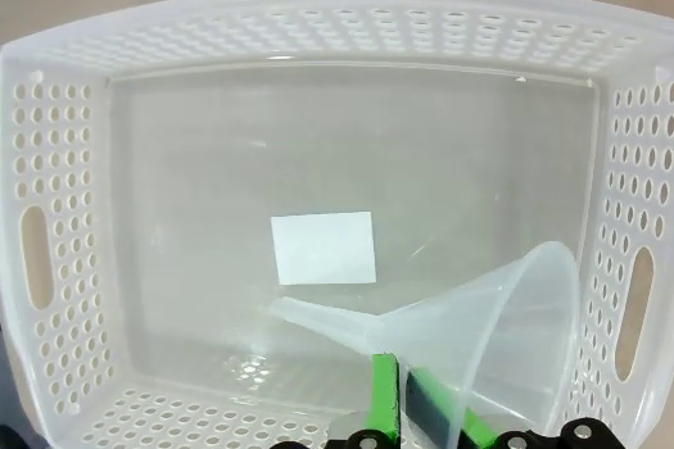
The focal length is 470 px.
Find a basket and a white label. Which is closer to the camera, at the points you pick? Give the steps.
Basket: at (487, 123), depth: about 20.3 cm
White label: at (319, 248), depth: about 22.8 cm
Comparison: 20.3 < 22.8
Answer: basket
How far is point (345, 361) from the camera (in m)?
0.24
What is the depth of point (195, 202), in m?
0.23
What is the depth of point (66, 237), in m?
0.20
